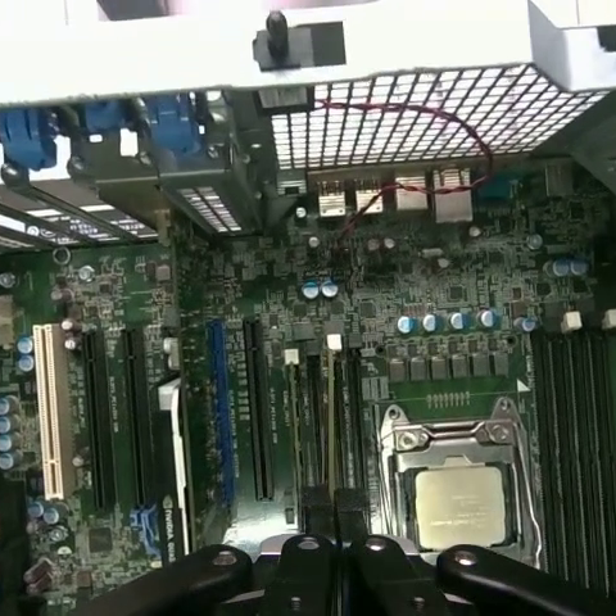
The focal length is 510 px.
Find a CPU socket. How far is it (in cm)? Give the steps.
Location: (456, 494)
Edge pixels: (383, 491), (530, 481)
Size in pixels = √((530 - 383)² + (491 - 481)²) = 147 px
Real size ≈ 7.4 cm
Distance = focal length × real size / size in pixels = 510 × 7.4 / 147 = 25.7 cm
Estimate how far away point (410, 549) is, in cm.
11.1
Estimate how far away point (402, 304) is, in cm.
25.8
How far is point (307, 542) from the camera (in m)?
0.112
